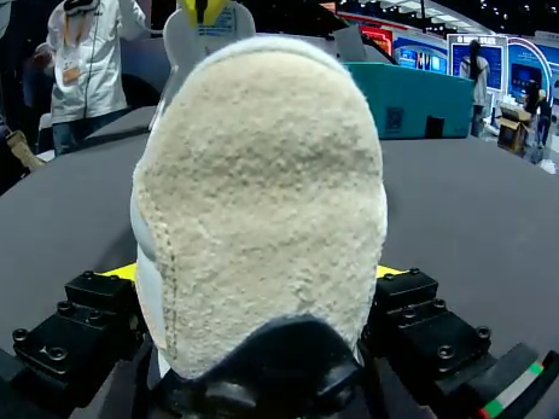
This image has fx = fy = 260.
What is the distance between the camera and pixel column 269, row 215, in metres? 0.054
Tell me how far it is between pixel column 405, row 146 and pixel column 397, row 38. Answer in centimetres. 639.9
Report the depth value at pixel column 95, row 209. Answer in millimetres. 209
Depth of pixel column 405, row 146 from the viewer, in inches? 15.9
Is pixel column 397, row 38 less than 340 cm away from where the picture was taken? No
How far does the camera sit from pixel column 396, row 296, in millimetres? 76
